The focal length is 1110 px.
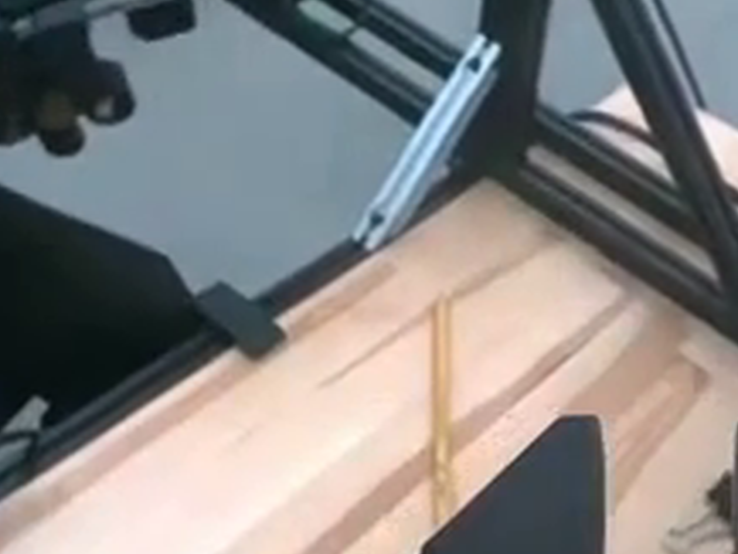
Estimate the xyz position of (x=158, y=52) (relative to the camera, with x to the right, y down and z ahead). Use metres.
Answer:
(-0.373, -0.410, 2.108)

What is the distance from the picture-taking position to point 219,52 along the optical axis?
6.920ft

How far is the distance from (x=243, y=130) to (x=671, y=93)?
1395 millimetres

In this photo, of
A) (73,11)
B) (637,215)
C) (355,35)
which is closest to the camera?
(73,11)

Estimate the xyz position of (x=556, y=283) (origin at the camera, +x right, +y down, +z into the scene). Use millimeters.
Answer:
(121, 4, 701)

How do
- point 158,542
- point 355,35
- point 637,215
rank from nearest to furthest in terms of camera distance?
point 158,542
point 637,215
point 355,35

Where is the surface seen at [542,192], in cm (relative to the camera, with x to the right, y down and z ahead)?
(11.9, -5.8, 74.4)

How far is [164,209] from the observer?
1.827 metres

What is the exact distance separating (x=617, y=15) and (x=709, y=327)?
20.6cm

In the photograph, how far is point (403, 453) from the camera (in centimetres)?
61.4

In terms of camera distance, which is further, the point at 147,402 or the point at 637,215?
the point at 637,215

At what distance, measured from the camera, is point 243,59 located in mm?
2094

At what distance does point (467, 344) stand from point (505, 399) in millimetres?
44

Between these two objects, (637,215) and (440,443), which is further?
(637,215)

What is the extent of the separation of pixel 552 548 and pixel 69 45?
0.628 metres

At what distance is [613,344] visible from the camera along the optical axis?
2.182 ft

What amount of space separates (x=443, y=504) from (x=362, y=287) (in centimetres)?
16.1

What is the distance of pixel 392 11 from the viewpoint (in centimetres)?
86.7

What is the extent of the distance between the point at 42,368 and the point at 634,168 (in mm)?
407

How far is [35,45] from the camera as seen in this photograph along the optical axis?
0.653 meters

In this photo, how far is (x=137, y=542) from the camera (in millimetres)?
579

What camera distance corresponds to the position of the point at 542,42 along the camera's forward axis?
26.58 inches
